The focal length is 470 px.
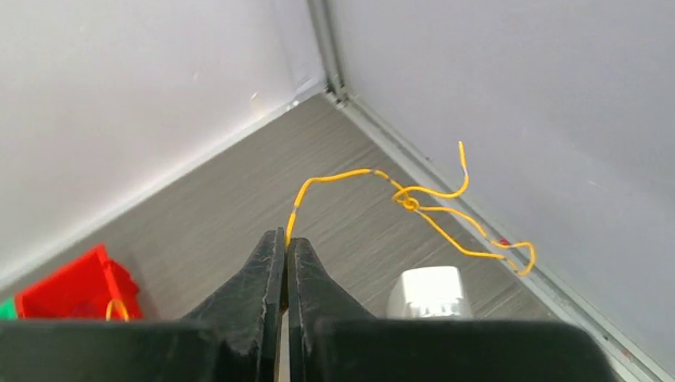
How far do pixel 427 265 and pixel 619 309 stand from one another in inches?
7.40

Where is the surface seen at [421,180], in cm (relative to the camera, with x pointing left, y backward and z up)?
(-10.6, -61.6, 1.3)

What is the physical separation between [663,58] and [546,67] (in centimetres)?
9.0

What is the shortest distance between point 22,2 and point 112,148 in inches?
8.49

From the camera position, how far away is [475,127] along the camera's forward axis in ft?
1.697

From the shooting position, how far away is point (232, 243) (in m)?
0.611

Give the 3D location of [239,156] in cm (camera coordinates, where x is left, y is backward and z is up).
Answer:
(14.9, -69.7, 5.1)

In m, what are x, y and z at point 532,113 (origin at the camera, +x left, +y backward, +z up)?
(-0.171, -0.431, 0.069)

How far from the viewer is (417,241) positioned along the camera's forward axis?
570 mm

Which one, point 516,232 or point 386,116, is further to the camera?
point 386,116

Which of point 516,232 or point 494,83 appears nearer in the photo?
point 494,83

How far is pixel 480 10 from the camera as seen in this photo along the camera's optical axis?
412mm

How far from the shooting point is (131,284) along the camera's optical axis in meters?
0.567

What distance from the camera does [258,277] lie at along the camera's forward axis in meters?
0.104

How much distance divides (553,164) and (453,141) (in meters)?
0.145

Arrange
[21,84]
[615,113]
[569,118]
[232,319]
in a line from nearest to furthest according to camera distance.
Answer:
[232,319]
[615,113]
[569,118]
[21,84]

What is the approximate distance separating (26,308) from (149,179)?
0.245 metres

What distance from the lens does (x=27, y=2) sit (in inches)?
18.18

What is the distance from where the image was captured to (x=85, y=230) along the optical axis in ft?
2.186

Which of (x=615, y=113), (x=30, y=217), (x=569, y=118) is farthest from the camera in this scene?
(x=30, y=217)

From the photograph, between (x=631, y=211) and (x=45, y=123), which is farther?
(x=45, y=123)

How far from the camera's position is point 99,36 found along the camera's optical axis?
1.721 feet

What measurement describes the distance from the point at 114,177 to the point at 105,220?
0.069m
